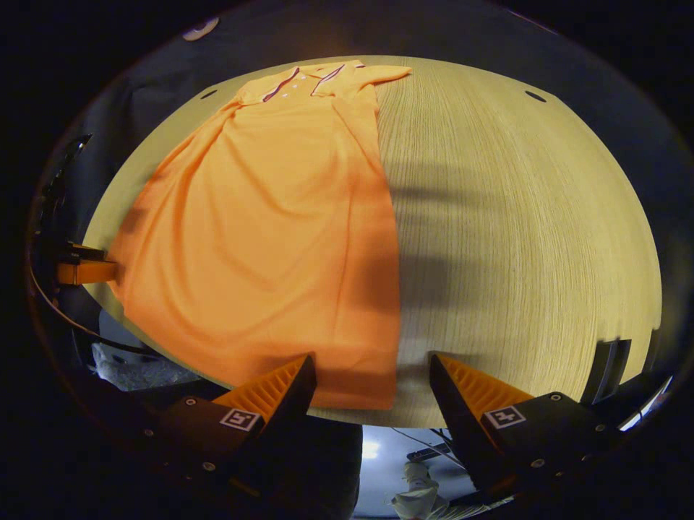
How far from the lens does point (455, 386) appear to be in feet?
0.301

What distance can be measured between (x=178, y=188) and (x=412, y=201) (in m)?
0.230

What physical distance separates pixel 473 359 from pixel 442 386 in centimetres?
3.0

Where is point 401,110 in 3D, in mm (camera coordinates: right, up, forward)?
(58, 197, 210)

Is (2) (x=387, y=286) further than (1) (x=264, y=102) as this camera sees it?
No

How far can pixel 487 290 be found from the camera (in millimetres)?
130

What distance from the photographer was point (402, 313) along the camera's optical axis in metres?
0.135

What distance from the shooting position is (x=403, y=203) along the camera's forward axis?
6.32 inches

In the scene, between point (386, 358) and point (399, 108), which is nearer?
point (386, 358)

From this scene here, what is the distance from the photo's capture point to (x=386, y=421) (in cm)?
11.7

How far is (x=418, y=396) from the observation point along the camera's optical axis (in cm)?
11.9

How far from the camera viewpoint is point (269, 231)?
0.162 meters

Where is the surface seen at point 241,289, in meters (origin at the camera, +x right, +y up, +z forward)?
(-0.075, -0.023, 0.151)

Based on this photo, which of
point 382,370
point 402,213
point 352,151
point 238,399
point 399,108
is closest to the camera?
point 238,399

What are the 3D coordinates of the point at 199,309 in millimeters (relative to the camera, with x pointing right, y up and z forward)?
(-116, -42, 149)

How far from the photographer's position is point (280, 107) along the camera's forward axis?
234 millimetres

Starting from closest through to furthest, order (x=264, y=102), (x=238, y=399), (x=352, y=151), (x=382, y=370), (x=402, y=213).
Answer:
(x=238, y=399) < (x=382, y=370) < (x=402, y=213) < (x=352, y=151) < (x=264, y=102)

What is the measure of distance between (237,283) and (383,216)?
117mm

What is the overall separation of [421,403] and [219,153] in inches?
12.43

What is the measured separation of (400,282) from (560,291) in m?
0.131

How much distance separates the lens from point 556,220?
13.8cm

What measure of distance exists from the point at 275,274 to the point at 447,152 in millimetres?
185

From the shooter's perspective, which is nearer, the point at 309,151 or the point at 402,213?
the point at 402,213
